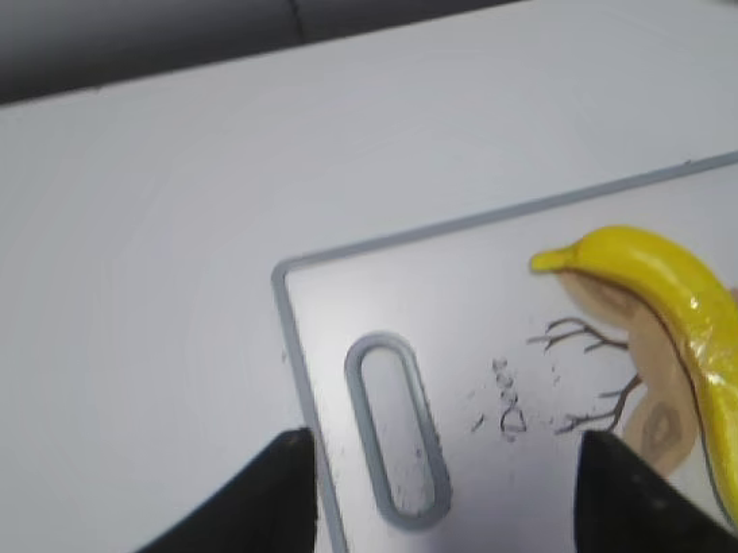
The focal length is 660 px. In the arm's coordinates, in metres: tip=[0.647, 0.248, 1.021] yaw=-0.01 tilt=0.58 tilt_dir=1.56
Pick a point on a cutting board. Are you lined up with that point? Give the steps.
Cutting board: at (405, 310)
Where the gripper would land: (436, 464)
Gap right in the picture ≈ -0.019 m
Gap up in the picture ≈ 0.086 m
Picture right, in the arm's axes = (cos(yaw), sin(yaw)) = (cos(-0.01), sin(-0.01)) = (1.000, -0.010)
Picture up, in the arm's axes = (-sin(yaw), cos(yaw)) = (0.010, 1.000)
Move = gap right × picture right + gap up × picture up = -0.019 × (1.000, -0.010) + 0.086 × (0.010, 1.000) = (-0.018, 0.086) m
Target = tip + move = (0.647, 0.248) + (-0.018, 0.086) = (0.629, 0.334) m
Distance to move = √((-0.018)² + 0.086²) = 0.088 m
Lined up (within 0.02 m)? 0.088 ≥ 0.02, so no
